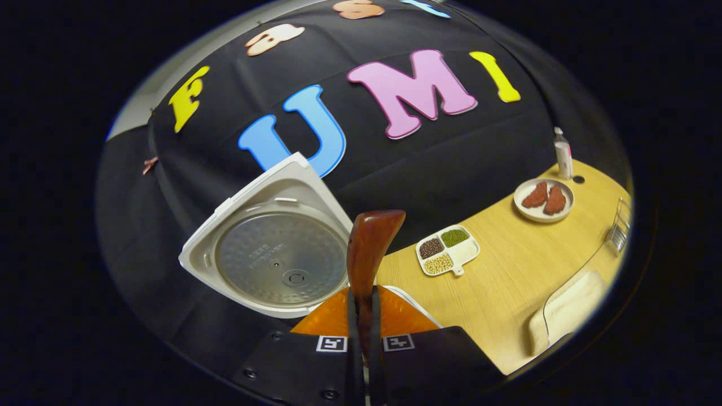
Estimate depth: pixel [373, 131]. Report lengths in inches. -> 18.8
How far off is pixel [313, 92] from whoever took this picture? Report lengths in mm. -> 416
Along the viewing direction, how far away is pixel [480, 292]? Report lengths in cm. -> 27.6
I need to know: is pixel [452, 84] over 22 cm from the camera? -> yes
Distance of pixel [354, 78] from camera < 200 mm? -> no
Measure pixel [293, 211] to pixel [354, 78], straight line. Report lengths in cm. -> 49.3
